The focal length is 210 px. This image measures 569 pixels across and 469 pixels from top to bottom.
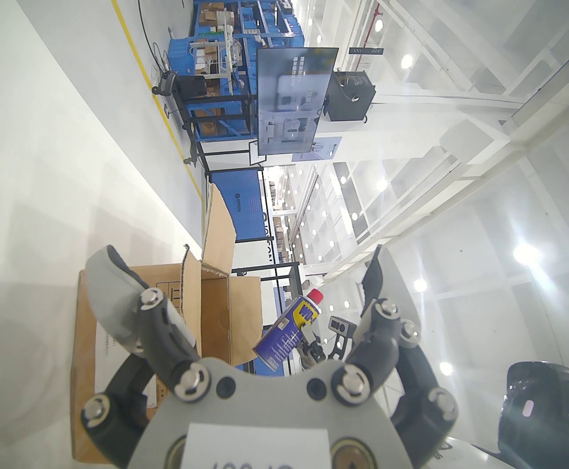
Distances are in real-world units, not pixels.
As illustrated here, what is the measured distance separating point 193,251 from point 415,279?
211.13 inches

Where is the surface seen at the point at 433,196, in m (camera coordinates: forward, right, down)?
(3.985, 3.115, -0.814)

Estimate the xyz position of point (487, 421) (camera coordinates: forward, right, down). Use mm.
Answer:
(3696, 4353, 3699)

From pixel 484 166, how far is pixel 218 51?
489.9 centimetres

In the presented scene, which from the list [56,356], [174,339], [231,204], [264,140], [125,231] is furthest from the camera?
[231,204]

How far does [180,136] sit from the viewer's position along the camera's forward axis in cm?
264.5

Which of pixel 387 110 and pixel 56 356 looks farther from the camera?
pixel 387 110

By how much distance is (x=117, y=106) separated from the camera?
1.409m

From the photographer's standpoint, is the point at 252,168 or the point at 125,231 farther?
the point at 252,168

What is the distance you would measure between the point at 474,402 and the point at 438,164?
4899mm

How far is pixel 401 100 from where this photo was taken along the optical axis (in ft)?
10.366

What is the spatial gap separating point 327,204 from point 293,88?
154.66 inches

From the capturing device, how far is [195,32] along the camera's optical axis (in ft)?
9.691

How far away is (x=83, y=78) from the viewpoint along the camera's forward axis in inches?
42.90

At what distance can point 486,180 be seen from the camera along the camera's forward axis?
393.5cm

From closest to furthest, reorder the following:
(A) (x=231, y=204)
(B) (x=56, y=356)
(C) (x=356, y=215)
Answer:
1. (B) (x=56, y=356)
2. (A) (x=231, y=204)
3. (C) (x=356, y=215)

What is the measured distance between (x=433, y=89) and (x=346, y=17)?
2.007 metres

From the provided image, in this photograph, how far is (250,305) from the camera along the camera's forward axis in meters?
0.583

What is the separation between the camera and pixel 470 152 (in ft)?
10.983

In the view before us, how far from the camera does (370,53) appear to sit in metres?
2.302

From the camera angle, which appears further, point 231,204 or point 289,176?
point 289,176

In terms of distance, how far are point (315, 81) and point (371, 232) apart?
13.178 feet

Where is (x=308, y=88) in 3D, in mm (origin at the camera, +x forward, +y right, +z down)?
(2359, 416, -1699)
